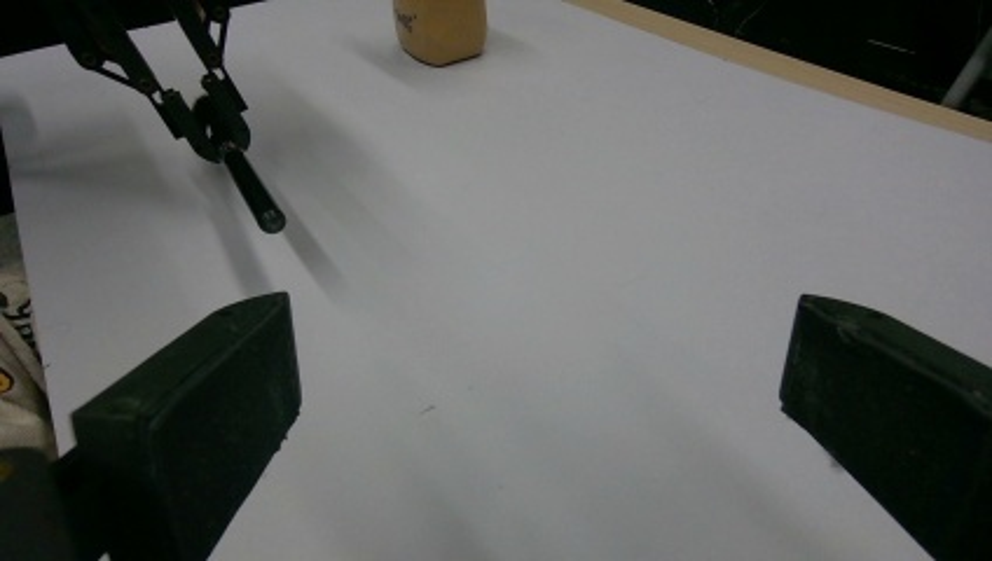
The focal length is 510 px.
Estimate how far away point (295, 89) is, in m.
0.401
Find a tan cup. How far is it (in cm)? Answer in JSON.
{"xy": [438, 24], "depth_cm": 40.0}
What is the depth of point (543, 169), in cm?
31.5
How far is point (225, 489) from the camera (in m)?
0.068
